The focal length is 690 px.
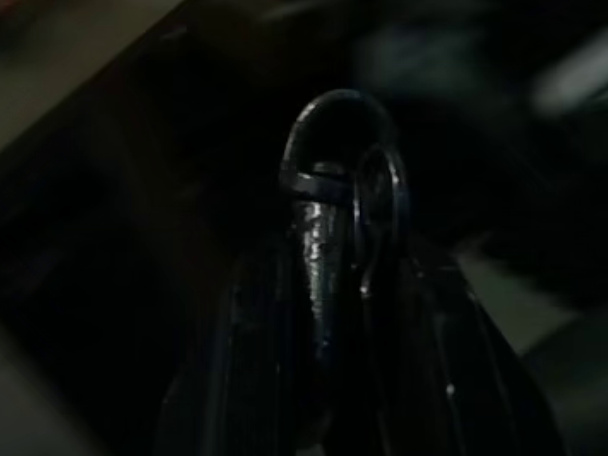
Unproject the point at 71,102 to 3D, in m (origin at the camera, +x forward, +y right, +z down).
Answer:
(0.281, -0.097, -0.052)

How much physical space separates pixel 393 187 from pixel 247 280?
22mm

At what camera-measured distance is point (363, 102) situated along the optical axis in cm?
11.1

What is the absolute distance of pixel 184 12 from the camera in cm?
33.6

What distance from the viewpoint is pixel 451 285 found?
82mm

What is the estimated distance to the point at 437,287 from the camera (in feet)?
0.27

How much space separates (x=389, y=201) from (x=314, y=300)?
0.02 metres

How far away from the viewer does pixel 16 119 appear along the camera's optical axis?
10.54 inches

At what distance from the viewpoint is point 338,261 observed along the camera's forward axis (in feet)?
0.30

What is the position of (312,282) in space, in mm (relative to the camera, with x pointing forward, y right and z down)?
(91, 1, 7)

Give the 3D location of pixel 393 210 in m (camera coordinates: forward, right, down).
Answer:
(0.089, 0.011, -0.002)

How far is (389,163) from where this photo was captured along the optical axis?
0.297 feet

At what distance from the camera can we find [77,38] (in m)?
0.31

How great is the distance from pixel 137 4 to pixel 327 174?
0.27 m

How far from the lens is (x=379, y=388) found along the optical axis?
0.09m

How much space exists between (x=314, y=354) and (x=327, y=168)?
0.03 meters
